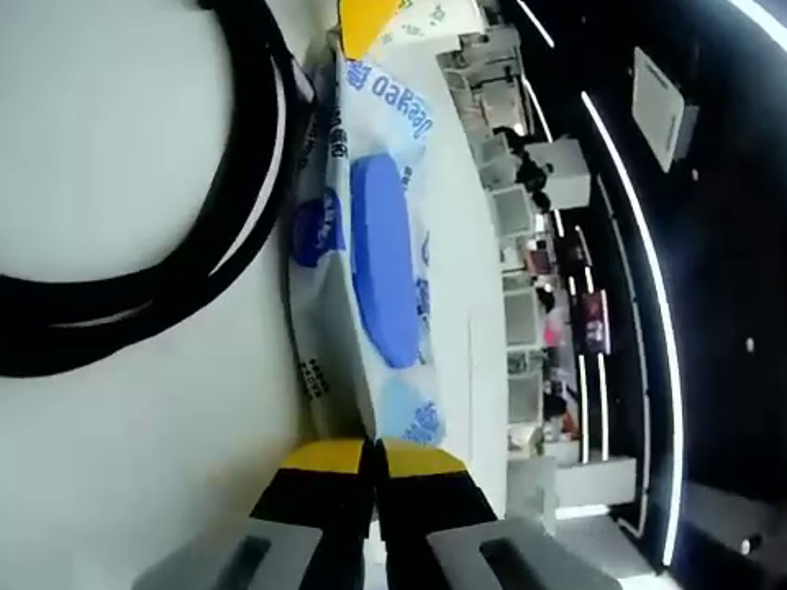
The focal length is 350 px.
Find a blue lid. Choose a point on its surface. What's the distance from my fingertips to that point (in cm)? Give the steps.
Where the fingertips would meet: pixel (392, 425), depth ≈ 12.8 cm
Blue lid: pixel (386, 289), depth ≈ 15.2 cm
Ahead = object depth − fingertip depth = 15.2 − 12.8 = 2.4 cm
Right of the fingertips ≈ -0.1 cm
Down from the fingertips ≈ -5.3 cm
Straight-line distance = √(ahead² + right² + down²) = √(2.4² + (-0.1)² + (-5.3)²) = 5.8 cm
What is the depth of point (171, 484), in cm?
6.7
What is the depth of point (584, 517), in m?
3.55
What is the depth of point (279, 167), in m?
0.11
